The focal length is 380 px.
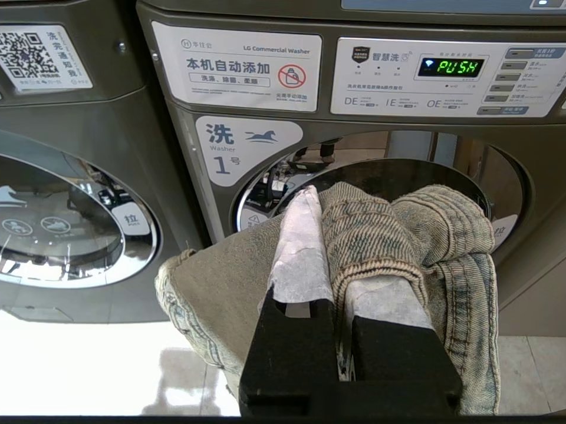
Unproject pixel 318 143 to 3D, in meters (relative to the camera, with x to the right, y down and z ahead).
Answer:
(0.051, -0.097, 0.542)

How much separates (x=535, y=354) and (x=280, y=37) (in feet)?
4.063

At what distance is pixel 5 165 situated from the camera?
0.634 meters

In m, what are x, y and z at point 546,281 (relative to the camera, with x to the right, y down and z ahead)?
(0.618, 0.163, 0.871)

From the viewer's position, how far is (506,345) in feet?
3.772

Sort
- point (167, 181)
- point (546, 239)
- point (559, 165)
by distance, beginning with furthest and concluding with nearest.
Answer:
point (546, 239)
point (167, 181)
point (559, 165)

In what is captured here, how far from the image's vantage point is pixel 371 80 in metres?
0.444

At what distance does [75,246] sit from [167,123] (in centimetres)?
41.6

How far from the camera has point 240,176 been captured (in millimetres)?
610

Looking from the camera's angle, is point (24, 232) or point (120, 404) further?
point (120, 404)

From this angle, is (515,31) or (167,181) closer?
(515,31)

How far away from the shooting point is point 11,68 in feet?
1.581

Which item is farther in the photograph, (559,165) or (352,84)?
(559,165)

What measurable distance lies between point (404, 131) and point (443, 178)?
14.2 centimetres

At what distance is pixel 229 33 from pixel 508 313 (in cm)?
102.9

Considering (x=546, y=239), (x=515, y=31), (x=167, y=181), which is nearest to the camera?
(x=515, y=31)

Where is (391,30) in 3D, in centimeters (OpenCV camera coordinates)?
(11.2, -18.9, 39.3)

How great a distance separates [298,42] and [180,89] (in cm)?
16.7

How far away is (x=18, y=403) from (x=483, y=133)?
1.346 metres

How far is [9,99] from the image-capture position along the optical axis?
1.695ft

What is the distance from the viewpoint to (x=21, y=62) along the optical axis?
47.7 cm

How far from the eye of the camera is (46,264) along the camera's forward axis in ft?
2.943

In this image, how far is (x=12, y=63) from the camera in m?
0.478
